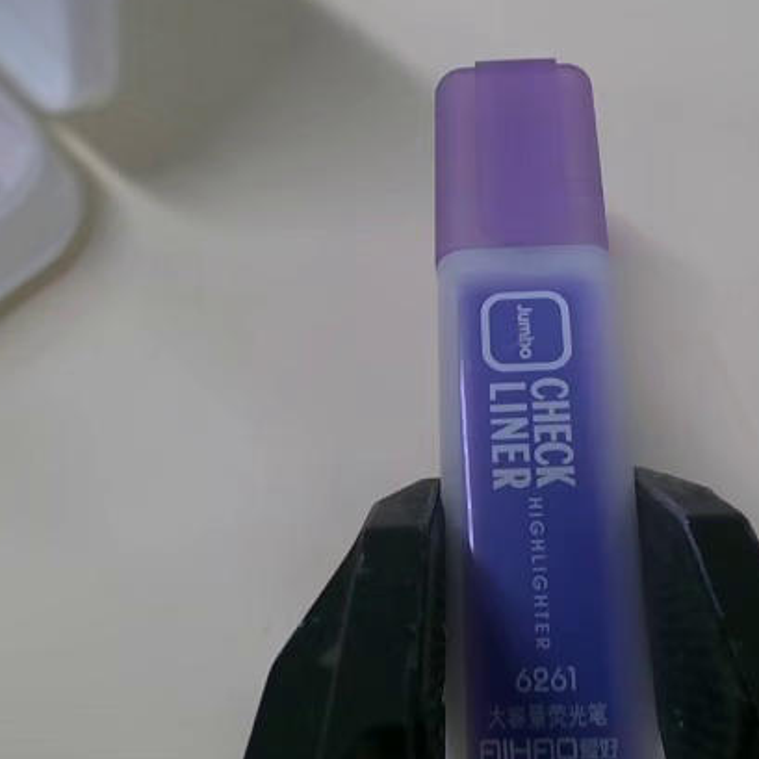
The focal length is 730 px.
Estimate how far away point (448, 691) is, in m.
0.080
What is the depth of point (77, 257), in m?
0.144
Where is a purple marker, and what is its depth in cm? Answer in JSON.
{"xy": [546, 717], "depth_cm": 7.9}
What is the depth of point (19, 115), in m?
0.152
